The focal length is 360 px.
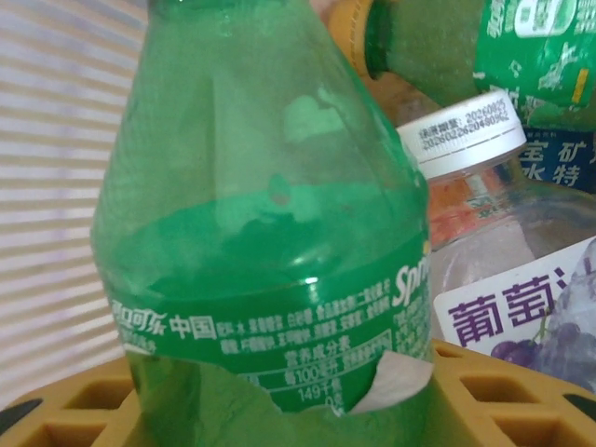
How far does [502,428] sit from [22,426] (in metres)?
0.08

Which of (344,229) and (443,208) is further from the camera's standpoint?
(443,208)

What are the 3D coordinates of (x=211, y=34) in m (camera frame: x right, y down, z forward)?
(-0.012, -0.027, 0.053)

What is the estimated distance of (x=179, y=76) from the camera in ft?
0.18

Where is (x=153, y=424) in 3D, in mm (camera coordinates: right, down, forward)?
(-23, 33, 58)

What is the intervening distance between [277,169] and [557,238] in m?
0.09

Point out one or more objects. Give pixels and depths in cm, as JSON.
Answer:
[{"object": "green bottle", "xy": [270, 279], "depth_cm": 4.7}]

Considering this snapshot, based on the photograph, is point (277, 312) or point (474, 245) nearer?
point (277, 312)

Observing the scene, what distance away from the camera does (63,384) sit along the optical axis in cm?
6.9

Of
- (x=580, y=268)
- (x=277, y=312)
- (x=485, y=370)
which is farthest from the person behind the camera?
(x=580, y=268)

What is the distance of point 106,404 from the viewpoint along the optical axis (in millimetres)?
72

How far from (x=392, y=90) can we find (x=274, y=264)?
0.12 metres

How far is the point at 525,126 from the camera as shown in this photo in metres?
0.12

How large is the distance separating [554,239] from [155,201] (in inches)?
4.05

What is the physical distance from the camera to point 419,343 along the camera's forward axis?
62 mm

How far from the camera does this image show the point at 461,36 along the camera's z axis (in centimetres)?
10.9

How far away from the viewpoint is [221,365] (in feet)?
0.16

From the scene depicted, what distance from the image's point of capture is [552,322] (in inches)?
3.82
